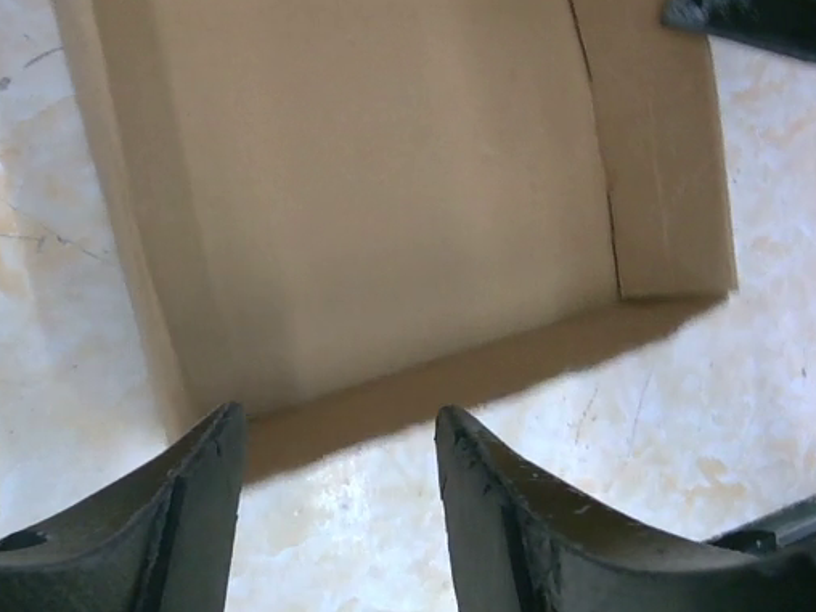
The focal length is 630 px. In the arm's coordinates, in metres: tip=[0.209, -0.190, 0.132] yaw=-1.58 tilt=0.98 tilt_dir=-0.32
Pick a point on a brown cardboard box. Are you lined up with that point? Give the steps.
Brown cardboard box: at (379, 166)
Going straight down, the gripper lands at: (234, 398)
Error right in the picture ≈ 0.065 m
Error up in the picture ≈ 0.103 m
Picture right, in the arm's axes = (cos(yaw), sin(yaw)) = (cos(-1.58), sin(-1.58)) = (-0.009, -1.000)
Picture up, in the arm's axes = (-sin(yaw), cos(yaw)) = (1.000, -0.009)
Move = error right * picture right + error up * picture up = 0.065 * (-0.009, -1.000) + 0.103 * (1.000, -0.009) = (0.102, -0.066) m
New position = tip + move = (0.209, -0.190) + (0.102, -0.066) = (0.311, -0.256) m
Distance to move = sqrt(0.102^2 + (-0.066)^2) = 0.121 m
Lined up (within 0.02 m)? 0.121 >= 0.02, so no
